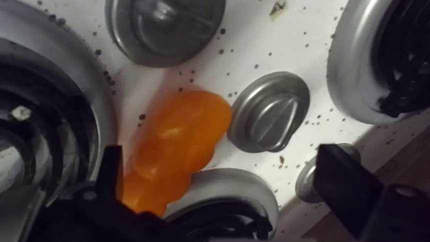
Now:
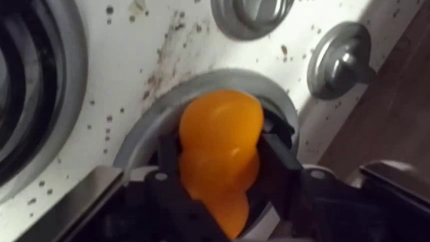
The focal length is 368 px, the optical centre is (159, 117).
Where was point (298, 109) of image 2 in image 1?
[281, 206]
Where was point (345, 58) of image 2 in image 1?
hidden
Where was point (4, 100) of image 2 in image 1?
[39, 179]
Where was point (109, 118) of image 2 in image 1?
hidden
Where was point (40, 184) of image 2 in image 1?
hidden
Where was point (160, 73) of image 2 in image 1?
hidden
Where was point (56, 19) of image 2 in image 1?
[98, 127]
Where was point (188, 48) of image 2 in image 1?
hidden
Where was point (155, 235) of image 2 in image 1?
on the gripper
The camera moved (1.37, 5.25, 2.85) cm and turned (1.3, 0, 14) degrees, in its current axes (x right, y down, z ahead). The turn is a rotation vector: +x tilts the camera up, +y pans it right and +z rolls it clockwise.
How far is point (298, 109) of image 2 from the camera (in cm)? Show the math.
Match in image 1: (281, 206)
Lens distortion: small
Without the rotation = (281, 206) rotated by (-1.3, 0, -14) degrees = (301, 182)
Parallax in y = 182 - 109 = 73 px
Pixels from centre = 182 - 117 = 65 px
Depth = (focal length × move down - pixels from centre × move ahead) / parallax = (368 × 5.25 - 65 × 2.85) / 73 = (1932 - 185.25) / 73 = 1746.75 / 73 = 23.9 cm
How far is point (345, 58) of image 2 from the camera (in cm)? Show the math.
Match in image 1: hidden, so can't triangulate
Depth by eye ≈ 23.4 cm
